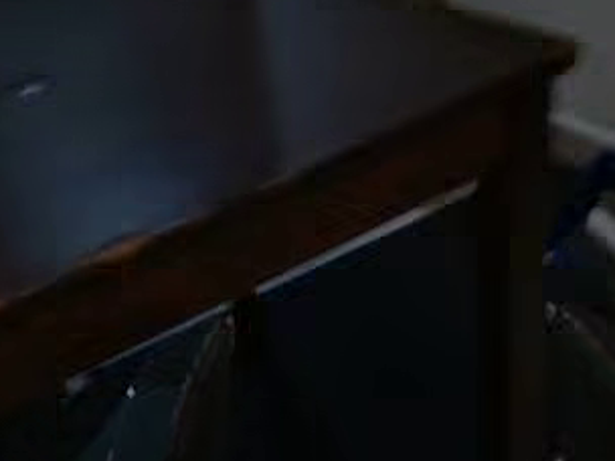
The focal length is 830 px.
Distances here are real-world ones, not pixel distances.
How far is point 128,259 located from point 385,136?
0.507 feet

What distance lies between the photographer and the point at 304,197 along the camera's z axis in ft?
1.43

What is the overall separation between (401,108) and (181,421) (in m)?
0.40

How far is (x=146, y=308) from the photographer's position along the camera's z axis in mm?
416

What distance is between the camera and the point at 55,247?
1.296 feet

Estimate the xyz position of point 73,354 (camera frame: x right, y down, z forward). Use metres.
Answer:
(-0.114, 0.061, 0.406)

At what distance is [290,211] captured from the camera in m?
0.44

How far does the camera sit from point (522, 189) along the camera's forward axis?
53.9 cm

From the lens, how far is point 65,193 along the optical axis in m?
0.43

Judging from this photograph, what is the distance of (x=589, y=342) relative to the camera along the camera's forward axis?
9.5cm

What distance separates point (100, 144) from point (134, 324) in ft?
0.39

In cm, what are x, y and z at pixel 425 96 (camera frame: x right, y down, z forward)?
(6.8, -7.8, 47.4)

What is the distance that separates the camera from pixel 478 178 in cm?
51.5

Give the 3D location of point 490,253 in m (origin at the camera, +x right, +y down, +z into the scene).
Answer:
(0.127, 0.016, 0.571)

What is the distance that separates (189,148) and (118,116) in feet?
0.24

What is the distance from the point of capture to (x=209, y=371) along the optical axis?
0.10m
